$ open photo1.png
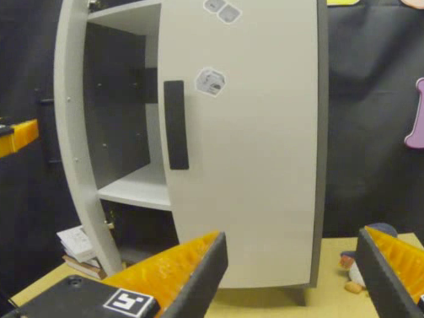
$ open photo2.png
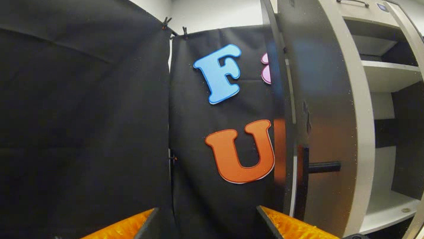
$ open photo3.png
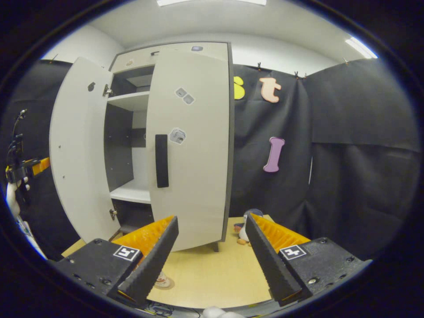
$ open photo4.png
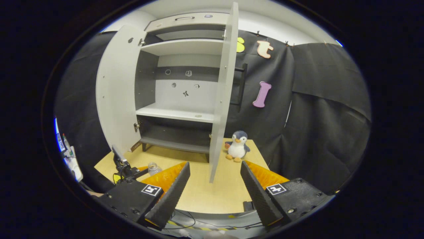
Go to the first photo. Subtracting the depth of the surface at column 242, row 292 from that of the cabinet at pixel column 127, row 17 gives -16.6 centimetres.
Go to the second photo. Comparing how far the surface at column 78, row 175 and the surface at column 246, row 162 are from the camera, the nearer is the surface at column 78, row 175.
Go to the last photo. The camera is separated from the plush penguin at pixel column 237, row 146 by 72.7 centimetres.
